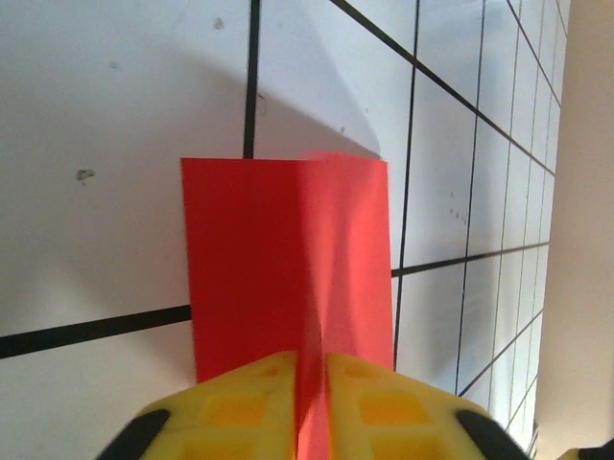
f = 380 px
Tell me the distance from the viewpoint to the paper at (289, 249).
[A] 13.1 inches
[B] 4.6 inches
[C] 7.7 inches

B

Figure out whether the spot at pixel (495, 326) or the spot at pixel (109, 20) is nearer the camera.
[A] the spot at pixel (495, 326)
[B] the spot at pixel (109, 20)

B

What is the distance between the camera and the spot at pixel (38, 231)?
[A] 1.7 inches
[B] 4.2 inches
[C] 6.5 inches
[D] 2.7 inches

D

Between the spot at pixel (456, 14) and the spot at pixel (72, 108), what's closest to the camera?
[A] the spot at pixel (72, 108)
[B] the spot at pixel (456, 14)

A

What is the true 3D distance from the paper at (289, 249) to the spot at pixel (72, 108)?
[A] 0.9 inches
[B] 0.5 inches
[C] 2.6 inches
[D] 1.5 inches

C

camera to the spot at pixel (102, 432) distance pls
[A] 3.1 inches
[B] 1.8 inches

A

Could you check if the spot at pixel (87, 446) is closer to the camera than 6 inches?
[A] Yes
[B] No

A

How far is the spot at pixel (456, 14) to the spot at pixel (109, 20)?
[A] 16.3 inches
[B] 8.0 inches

B

